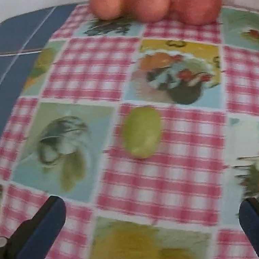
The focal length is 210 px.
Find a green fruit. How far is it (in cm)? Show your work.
Position in the image: (142, 131)
Endpoints: (136, 158), (146, 106)
Size in pixels = sqrt((146 - 136)**2 + (158 - 106)**2) = 53 px
Real size ~ 5.1 cm
Depth = focal length * real size / size in pixels = 210 * 5.1 / 53 = 20.2 cm
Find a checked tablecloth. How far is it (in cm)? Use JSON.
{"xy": [174, 179], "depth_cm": 20.1}
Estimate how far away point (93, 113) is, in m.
0.24
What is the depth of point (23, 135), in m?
0.24
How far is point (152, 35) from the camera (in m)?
0.29
